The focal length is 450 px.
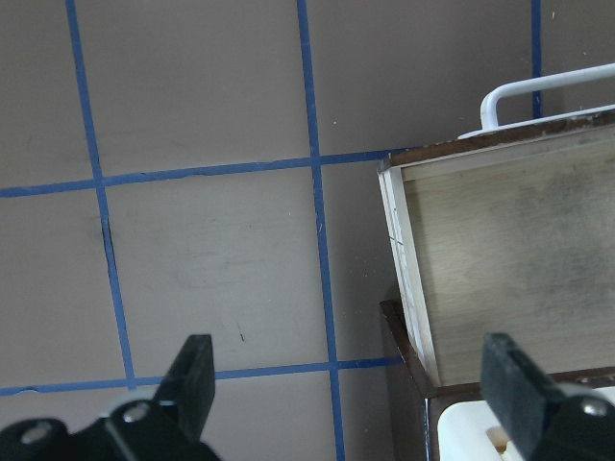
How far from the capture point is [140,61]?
1.556 ft

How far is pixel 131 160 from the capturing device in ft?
1.608

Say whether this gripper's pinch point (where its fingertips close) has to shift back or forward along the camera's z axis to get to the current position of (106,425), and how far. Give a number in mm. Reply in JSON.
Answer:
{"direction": "back", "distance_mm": 65}

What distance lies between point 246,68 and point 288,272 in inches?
8.87

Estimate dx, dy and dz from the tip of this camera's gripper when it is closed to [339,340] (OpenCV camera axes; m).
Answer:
(0.017, 0.090, 0.360)

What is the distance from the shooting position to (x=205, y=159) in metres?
0.490

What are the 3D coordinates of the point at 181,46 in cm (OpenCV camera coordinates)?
(-14.1, -19.2, 47.2)

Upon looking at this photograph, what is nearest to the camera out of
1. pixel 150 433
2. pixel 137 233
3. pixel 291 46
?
pixel 150 433

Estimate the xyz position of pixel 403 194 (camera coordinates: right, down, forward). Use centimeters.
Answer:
(6.4, -2.5, 32.7)

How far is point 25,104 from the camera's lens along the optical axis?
481mm

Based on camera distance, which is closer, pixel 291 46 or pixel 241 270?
pixel 291 46

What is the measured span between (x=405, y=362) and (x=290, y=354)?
0.196m

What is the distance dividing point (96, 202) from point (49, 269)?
0.319ft

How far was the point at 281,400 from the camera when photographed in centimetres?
53.0

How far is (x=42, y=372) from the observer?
0.528 m

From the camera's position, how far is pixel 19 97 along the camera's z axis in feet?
1.576

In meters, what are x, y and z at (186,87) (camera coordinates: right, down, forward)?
(-0.136, -0.151, 0.478)

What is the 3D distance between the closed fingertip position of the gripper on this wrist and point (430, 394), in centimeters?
17.3

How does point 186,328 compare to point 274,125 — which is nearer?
point 274,125

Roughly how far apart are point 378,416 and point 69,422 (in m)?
0.369

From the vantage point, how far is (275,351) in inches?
20.54

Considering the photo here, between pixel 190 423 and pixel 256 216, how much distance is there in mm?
389

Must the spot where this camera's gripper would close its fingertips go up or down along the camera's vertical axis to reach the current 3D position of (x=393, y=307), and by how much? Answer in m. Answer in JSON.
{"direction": "down", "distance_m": 0.046}

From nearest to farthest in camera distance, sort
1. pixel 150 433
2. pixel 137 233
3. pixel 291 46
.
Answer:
pixel 150 433, pixel 291 46, pixel 137 233

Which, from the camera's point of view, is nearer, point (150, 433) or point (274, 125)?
point (150, 433)

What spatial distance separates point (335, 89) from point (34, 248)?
38.0cm

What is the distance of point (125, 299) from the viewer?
51.4 cm
